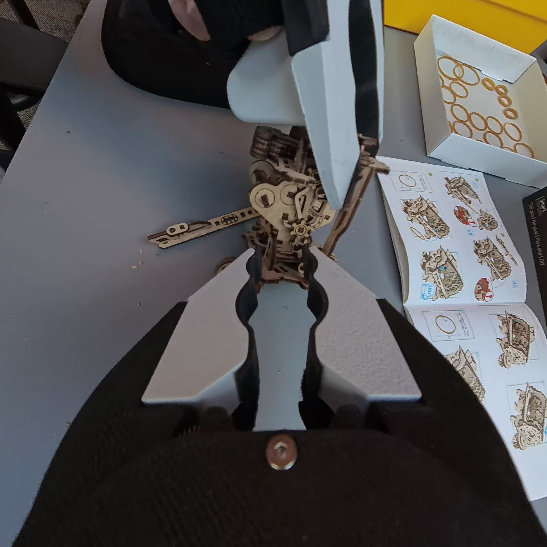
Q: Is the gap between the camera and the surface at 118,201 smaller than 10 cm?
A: No
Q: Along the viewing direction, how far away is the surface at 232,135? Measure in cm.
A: 23.0 cm
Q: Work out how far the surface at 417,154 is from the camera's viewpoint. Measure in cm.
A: 27.4 cm
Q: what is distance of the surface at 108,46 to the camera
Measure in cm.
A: 21.1 cm
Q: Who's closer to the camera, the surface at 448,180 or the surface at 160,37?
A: The surface at 160,37
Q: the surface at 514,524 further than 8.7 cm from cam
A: No
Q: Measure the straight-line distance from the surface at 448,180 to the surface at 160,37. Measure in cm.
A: 29.9 cm
